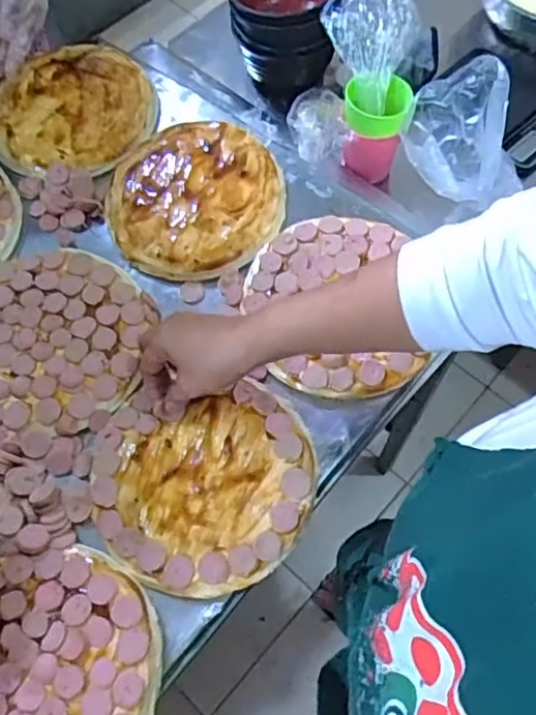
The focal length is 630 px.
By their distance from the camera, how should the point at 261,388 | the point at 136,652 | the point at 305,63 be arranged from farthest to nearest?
the point at 305,63
the point at 261,388
the point at 136,652

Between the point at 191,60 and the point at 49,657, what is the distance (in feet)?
2.532

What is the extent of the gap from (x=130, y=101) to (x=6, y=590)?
55.9 centimetres

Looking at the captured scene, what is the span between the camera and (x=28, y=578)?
0.538m

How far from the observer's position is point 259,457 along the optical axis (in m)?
0.563

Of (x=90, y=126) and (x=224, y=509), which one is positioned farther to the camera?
(x=90, y=126)

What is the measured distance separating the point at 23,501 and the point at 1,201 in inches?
13.66

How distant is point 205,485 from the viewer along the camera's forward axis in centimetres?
56.2

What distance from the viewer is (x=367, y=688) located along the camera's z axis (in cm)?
32.3

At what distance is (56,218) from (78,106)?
6.25 inches

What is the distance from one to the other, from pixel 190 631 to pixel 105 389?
23.5 centimetres

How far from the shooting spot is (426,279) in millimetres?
417

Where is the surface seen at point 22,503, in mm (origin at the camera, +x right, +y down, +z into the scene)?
(-221, 131, 571)

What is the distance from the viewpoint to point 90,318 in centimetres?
64.4

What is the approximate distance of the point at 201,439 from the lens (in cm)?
58.3

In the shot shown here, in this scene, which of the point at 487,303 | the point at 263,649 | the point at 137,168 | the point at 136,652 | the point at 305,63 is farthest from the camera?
the point at 263,649

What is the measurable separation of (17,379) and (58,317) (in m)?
0.075

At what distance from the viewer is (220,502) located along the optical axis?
0.553 m

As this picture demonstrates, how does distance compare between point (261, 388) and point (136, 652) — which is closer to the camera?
point (136, 652)

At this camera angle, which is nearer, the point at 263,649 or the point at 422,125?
the point at 422,125

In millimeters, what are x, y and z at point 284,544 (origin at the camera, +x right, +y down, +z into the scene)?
(14, 159, 539)

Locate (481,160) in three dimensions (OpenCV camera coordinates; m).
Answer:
(0.239, -0.220, 0.703)

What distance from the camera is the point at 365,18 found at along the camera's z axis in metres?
0.711
